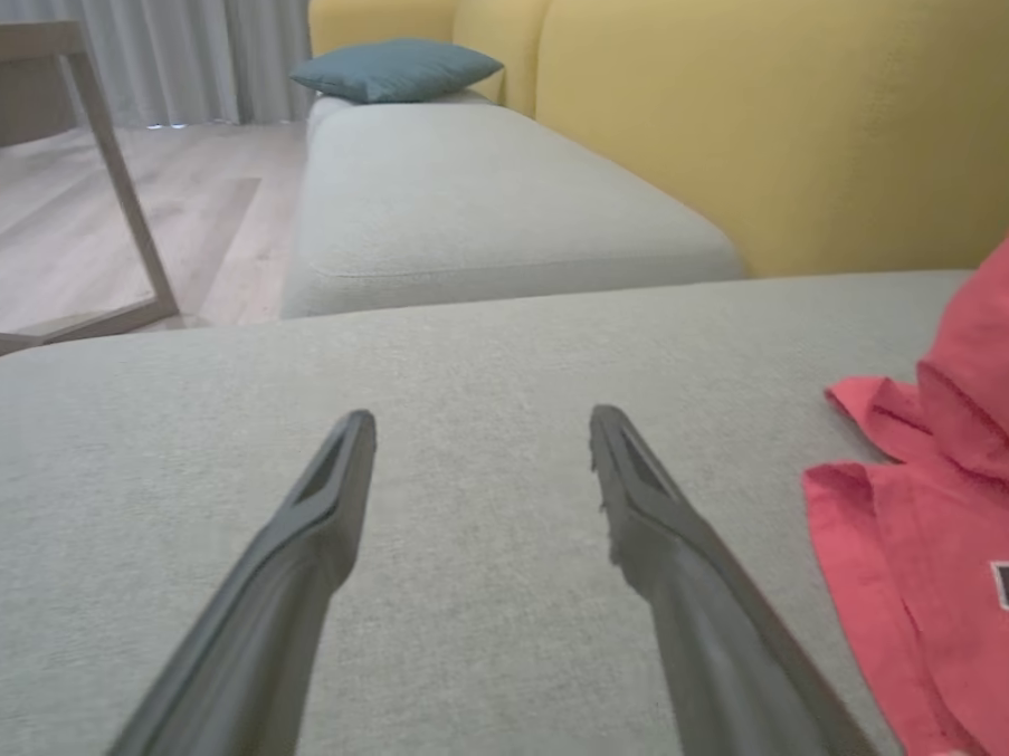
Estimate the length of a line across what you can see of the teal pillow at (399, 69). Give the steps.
Real size ≈ 64.3 cm
Edge pixels: (292, 73), (502, 67)
Apparent size = √((502 - 292)² + (73 - 67)²) = 210 px
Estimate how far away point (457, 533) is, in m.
0.232
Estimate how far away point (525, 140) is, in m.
1.044
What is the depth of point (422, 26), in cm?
245.4
